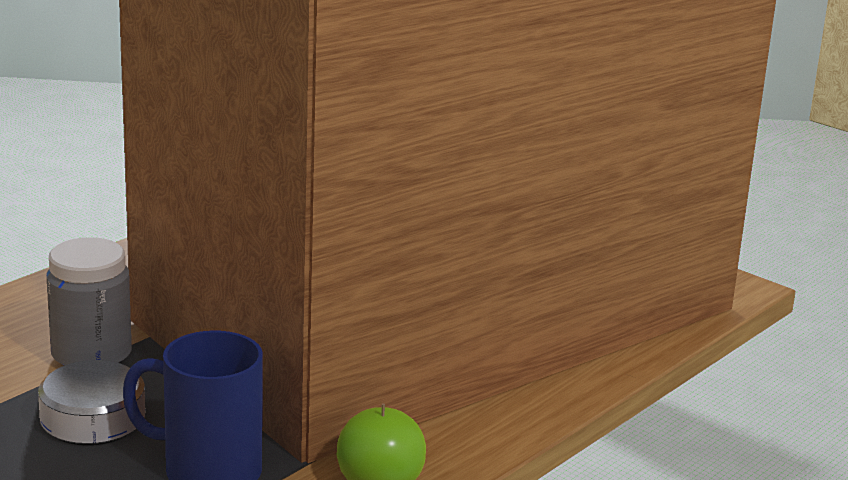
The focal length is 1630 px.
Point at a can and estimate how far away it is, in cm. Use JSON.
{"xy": [87, 402], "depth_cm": 130.3}
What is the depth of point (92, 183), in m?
3.377
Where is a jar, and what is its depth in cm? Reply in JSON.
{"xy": [88, 301], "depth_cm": 138.1}
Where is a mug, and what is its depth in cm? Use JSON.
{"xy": [206, 406], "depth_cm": 122.1}
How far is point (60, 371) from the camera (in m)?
1.345
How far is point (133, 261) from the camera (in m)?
1.468
